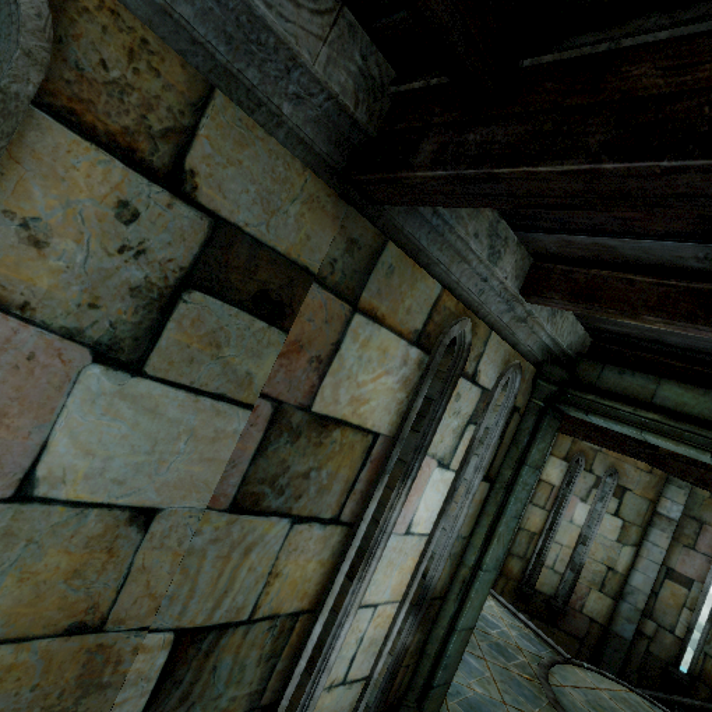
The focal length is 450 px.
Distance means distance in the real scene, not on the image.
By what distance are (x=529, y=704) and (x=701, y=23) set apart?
24.5ft

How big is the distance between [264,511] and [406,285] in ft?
5.14

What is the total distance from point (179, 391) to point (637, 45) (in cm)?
211

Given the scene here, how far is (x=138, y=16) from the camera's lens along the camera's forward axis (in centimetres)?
160

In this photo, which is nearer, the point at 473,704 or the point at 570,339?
the point at 570,339

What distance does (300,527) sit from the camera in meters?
2.72

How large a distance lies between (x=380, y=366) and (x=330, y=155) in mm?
1243

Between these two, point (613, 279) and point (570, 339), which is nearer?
point (613, 279)

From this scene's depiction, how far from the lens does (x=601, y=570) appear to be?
10439 millimetres

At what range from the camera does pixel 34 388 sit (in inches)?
66.4

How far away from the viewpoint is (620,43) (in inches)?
53.5

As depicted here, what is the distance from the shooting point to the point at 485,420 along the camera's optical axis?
147 inches

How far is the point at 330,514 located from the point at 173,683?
1.16 metres

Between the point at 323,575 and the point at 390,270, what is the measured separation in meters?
2.03

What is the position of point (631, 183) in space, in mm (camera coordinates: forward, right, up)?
(1317, 843, 526)

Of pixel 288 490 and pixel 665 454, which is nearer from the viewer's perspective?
pixel 288 490

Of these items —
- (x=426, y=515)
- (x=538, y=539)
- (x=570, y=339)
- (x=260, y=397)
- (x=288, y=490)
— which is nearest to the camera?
(x=260, y=397)

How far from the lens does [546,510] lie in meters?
10.6

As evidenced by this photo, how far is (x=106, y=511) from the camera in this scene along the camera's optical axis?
1.96m

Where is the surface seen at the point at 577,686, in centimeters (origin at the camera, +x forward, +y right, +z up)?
(696, 359, -534)

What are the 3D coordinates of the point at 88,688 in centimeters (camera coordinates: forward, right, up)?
(211, -122, -153)

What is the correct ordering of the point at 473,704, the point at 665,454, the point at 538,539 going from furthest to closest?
1. the point at 538,539
2. the point at 665,454
3. the point at 473,704

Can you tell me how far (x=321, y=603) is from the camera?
9.82 feet
